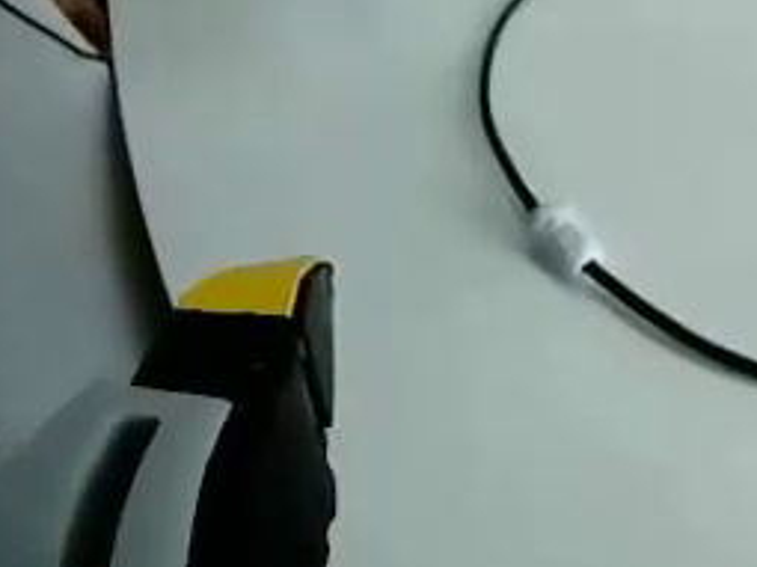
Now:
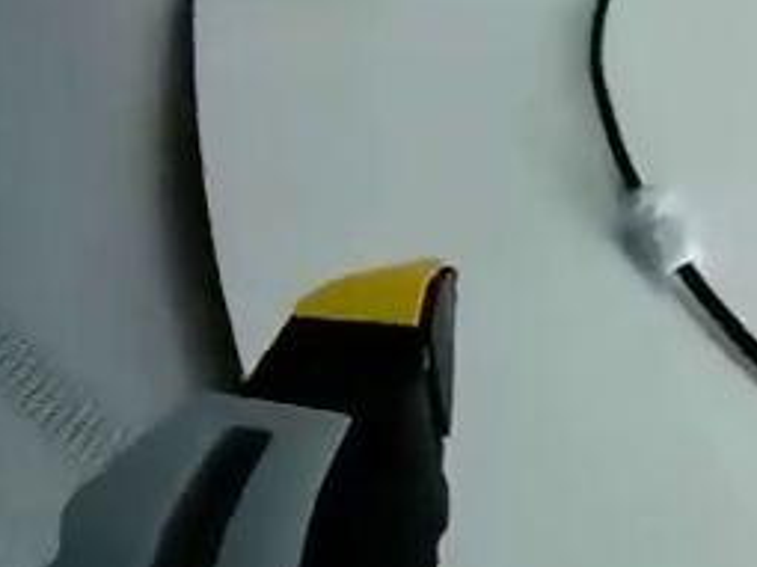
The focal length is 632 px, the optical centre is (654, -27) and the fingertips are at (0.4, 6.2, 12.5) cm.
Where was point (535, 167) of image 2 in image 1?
[441, 206]
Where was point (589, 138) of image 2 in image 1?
[487, 174]
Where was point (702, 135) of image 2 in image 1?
[590, 161]
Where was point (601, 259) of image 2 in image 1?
[511, 271]
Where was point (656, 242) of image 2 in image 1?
[561, 249]
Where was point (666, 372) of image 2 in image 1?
[588, 354]
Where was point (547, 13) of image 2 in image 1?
[436, 81]
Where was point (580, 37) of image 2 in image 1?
[469, 96]
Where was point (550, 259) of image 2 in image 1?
[462, 278]
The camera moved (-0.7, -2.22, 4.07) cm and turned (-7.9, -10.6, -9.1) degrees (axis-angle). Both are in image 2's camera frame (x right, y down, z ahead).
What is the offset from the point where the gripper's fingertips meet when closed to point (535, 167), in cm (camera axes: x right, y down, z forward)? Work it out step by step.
Same point in image 1: (441, 206)
Lens distortion: too large to triangulate
Depth by eye ≈ 23.9 cm
Right of the camera ≈ -4.7 cm
Down from the camera ≈ 7.7 cm
Offset = (right, down, depth) - fingertips = (-4.7, 7.7, 23.9) - (0.4, 6.2, 12.5) = (-5.1, 1.5, 11.4) cm
Between the fingers? no
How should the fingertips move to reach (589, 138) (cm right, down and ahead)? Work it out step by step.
Same point in image 1: (487, 174)
Lens distortion: too large to triangulate
Depth by eye ≈ 25.3 cm
Right of the camera ≈ -2.7 cm
Down from the camera ≈ 6.8 cm
Offset = (right, down, depth) - fingertips = (-2.7, 6.8, 25.3) - (0.4, 6.2, 12.5) = (-3.1, 0.6, 12.8) cm
Between the fingers? no
